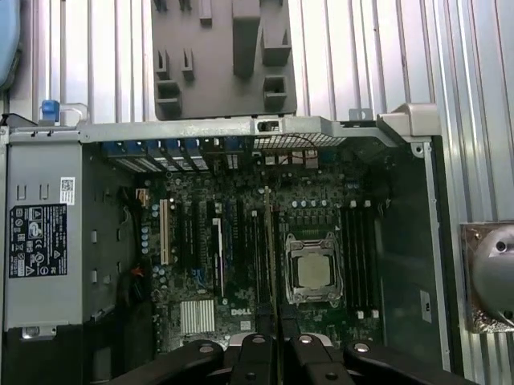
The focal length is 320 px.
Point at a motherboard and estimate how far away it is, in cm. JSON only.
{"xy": [275, 230], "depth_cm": 44.0}
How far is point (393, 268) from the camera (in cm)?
39.8
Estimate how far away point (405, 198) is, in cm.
35.7
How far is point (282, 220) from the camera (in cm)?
44.1
